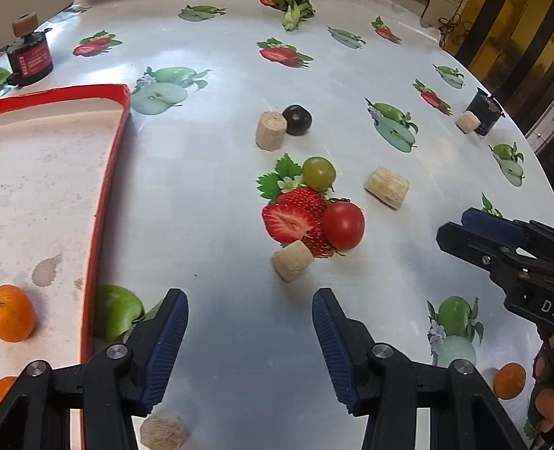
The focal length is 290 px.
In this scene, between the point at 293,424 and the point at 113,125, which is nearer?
the point at 293,424

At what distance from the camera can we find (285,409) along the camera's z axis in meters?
0.148

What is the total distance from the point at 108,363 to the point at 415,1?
5.344 ft

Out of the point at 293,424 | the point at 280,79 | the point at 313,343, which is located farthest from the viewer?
the point at 280,79

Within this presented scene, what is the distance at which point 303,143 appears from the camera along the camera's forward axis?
0.855ft

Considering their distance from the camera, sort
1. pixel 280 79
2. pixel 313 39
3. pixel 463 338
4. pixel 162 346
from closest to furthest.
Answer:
pixel 162 346 < pixel 463 338 < pixel 280 79 < pixel 313 39

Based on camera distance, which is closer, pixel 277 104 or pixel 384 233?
pixel 384 233

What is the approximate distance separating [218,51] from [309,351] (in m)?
0.350

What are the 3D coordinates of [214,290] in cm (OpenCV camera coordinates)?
(-3.9, 4.1, 17.5)

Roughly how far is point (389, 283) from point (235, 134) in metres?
0.179

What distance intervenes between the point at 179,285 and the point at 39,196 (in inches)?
5.35

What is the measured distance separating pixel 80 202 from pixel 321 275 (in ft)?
0.602

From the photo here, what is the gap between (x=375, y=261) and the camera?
21.5cm

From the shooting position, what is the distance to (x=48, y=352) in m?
0.122

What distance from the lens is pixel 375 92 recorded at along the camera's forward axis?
1.158 ft

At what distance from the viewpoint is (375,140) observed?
293mm

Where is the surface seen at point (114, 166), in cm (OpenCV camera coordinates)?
(-12.2, -4.4, 19.0)

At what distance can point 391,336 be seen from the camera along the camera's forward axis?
187 millimetres

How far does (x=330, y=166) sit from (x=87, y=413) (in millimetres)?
217

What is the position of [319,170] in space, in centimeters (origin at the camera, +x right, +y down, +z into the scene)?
(3.3, -4.2, 22.1)

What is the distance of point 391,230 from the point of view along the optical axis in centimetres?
23.5

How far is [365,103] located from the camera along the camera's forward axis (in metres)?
0.329
